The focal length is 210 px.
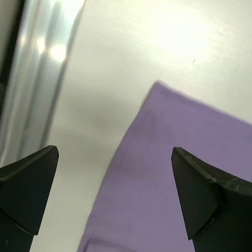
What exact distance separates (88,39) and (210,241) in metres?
0.236

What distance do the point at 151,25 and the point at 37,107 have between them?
18.1cm

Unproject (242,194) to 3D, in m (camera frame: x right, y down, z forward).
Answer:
(0.037, 0.022, 0.065)

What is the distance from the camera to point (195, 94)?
266 millimetres

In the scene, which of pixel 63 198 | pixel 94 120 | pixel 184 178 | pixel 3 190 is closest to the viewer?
pixel 3 190

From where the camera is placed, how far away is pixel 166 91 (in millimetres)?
264

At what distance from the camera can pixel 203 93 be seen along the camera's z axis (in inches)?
10.45

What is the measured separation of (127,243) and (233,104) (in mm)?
268

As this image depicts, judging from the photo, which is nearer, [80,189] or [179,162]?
[179,162]

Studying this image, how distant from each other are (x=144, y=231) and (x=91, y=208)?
9.3cm

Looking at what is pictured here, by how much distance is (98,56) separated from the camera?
253 mm

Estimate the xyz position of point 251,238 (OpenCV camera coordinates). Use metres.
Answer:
(0.038, 0.034, 0.063)

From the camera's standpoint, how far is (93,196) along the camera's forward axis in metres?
0.309

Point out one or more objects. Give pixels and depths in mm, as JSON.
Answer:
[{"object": "metal rail", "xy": [41, 63], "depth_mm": 264}]

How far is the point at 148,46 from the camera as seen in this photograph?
25.0cm

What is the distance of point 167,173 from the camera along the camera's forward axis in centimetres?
29.7

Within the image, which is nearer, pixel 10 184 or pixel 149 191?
pixel 10 184

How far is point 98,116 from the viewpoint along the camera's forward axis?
0.274 meters
